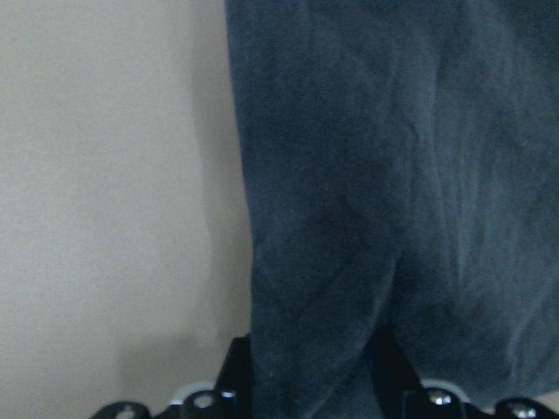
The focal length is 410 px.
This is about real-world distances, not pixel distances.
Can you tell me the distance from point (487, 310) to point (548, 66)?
10.5cm

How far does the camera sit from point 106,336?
135 millimetres

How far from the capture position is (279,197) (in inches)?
5.71

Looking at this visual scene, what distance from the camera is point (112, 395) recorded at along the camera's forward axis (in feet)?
0.44

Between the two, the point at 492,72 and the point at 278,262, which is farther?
the point at 492,72

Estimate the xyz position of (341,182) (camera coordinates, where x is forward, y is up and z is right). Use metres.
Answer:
(0.147, 0.011, 0.023)

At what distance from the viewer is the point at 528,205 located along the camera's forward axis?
17.1cm

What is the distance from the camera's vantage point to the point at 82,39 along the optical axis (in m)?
0.14

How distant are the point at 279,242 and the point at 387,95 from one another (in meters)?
0.07

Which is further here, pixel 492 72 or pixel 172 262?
pixel 492 72

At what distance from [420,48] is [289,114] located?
0.06 meters

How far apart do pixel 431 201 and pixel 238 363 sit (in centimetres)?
9.2

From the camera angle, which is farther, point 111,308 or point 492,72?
point 492,72

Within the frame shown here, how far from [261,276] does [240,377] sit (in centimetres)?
3.5

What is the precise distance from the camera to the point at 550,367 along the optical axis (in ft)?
0.58

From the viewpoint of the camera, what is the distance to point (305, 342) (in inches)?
5.51

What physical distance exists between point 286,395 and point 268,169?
0.257 ft

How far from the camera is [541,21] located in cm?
16.9

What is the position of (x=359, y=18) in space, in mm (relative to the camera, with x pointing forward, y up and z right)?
(149, 71, 29)

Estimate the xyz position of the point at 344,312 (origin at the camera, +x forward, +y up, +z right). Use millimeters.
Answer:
(144, -36, 23)

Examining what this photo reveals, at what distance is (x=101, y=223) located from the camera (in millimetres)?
137
